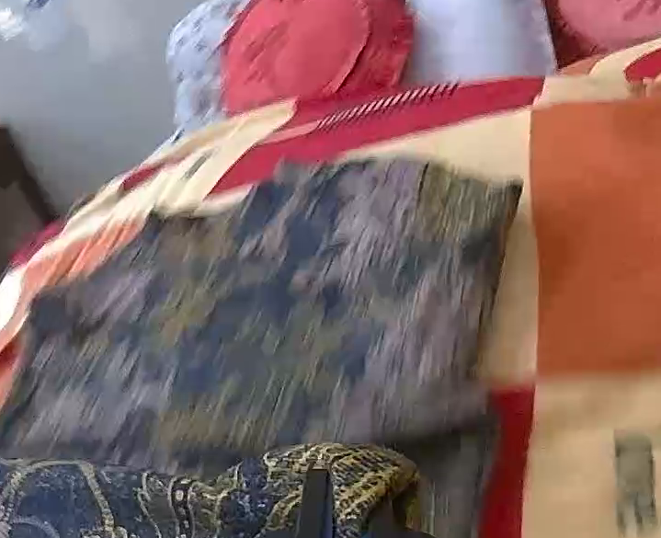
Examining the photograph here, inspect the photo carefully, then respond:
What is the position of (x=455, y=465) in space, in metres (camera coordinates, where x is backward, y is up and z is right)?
(-0.231, -0.085, 0.054)

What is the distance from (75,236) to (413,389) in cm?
53.3

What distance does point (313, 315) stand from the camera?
0.35 metres

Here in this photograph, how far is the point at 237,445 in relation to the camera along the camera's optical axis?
29.7 cm

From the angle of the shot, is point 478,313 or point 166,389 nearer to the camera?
point 478,313

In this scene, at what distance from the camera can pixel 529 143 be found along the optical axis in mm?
383

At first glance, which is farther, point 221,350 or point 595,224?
point 221,350

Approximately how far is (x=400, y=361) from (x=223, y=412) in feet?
0.38

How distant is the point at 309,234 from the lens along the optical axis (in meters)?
0.40

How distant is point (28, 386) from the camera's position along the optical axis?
458mm

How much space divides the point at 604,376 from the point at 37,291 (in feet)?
1.92

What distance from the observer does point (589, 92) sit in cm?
43.0

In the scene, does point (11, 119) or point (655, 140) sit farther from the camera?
point (11, 119)

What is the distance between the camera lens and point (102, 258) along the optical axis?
554 millimetres

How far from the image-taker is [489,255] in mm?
297

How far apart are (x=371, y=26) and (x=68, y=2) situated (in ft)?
3.78

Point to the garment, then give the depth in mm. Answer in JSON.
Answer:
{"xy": [274, 312], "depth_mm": 369}

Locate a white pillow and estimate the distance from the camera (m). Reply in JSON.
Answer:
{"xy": [476, 8], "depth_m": 0.809}

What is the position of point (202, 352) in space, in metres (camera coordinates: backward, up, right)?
(-0.377, -0.056, -0.088)
